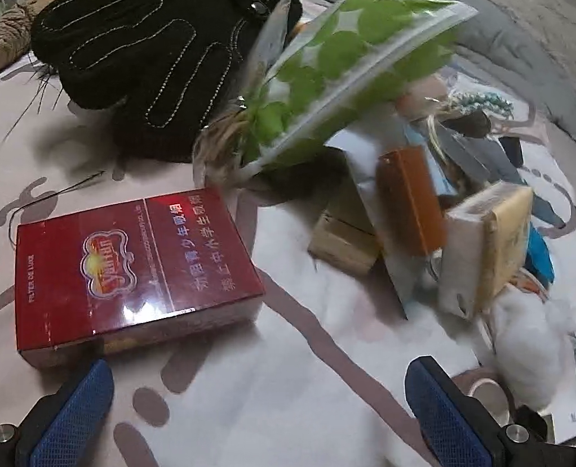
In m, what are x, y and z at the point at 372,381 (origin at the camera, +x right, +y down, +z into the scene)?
(0.037, 0.063, 0.137)

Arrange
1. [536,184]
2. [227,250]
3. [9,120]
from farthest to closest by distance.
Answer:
1. [536,184]
2. [9,120]
3. [227,250]

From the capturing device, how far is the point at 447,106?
222 mm

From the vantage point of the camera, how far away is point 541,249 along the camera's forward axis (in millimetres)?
201

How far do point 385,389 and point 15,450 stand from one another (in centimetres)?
13.7

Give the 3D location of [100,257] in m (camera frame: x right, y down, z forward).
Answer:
(-0.065, 0.008, 0.109)

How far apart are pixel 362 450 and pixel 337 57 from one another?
16.7 cm

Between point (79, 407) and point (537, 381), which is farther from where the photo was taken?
point (537, 381)

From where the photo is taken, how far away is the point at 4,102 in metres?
0.18

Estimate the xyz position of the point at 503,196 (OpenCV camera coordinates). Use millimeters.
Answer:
(113, -21, 156)

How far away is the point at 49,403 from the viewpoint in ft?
0.21

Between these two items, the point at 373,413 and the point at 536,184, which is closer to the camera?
the point at 373,413

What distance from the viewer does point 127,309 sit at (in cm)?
10.1

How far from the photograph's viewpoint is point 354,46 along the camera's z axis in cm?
13.6

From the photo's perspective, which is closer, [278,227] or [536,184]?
[278,227]

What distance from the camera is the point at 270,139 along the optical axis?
17.2 centimetres

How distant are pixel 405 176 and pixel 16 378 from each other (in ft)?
0.56

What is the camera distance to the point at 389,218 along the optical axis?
0.483 ft

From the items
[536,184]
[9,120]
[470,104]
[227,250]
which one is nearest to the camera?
[227,250]

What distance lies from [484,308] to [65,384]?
0.18 metres

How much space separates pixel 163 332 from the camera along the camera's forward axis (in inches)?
4.33

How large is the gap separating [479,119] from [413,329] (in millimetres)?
192

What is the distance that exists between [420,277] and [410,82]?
10.0cm
